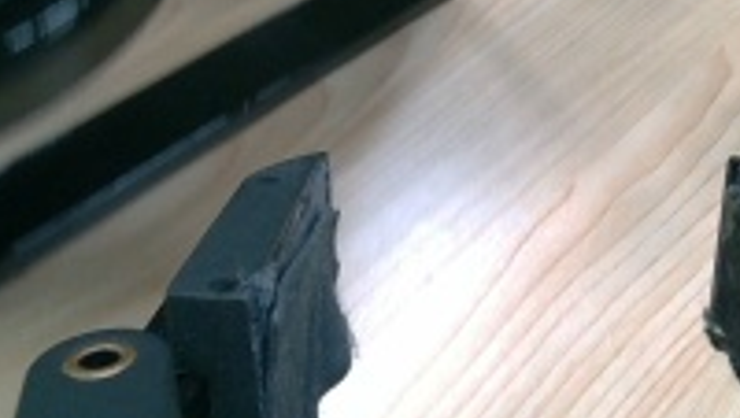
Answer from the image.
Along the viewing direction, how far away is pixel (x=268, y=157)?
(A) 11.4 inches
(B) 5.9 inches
(A) 11.4 inches
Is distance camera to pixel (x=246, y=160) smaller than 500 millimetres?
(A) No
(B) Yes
(B) Yes
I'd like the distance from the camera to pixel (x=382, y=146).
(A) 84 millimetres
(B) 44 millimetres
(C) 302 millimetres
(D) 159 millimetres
(C) 302 millimetres
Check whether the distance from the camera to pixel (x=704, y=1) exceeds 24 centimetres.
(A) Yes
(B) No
(A) Yes
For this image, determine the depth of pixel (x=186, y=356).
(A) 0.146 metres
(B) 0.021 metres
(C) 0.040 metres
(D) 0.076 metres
(D) 0.076 metres
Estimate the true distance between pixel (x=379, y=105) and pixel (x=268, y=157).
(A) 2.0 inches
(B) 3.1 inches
(A) 2.0 inches
